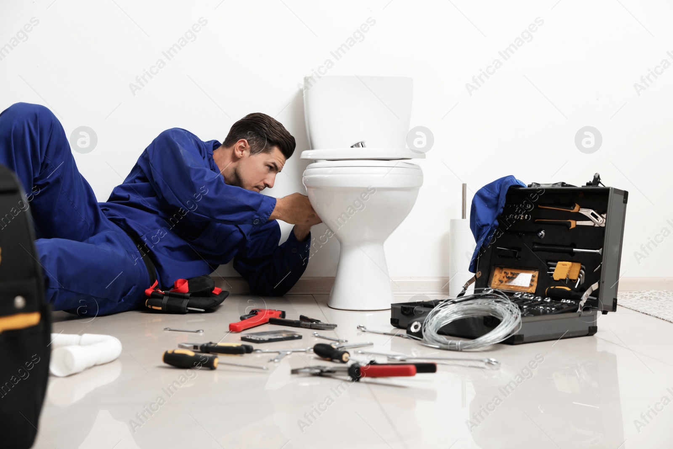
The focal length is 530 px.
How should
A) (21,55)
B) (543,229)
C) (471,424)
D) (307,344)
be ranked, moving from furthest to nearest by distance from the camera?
(21,55), (543,229), (307,344), (471,424)

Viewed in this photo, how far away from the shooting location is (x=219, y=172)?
190cm

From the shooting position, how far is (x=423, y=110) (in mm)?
2246

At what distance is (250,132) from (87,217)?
0.63 metres

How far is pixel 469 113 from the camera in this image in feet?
7.44

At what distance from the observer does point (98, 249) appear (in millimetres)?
1504

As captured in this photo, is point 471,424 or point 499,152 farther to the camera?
point 499,152

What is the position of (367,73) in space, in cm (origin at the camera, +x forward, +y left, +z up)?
(220, -13, 63)

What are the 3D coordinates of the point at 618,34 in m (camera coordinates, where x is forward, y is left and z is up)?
(2.32, -1.24, 0.83)

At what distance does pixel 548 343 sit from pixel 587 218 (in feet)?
1.58

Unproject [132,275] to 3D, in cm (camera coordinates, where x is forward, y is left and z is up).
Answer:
(163, 63, -16)

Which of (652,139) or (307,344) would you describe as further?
(652,139)

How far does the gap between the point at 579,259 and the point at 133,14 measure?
1.86 m

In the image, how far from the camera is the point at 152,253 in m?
1.78

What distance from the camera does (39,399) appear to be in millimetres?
479

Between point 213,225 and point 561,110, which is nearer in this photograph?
point 213,225

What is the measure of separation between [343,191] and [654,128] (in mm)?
1573

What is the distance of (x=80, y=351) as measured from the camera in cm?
101

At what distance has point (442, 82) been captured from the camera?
7.38ft

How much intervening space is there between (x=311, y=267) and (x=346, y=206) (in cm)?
58

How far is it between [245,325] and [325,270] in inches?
32.7

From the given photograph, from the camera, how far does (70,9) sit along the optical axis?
205cm

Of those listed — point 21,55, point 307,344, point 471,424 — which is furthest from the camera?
point 21,55
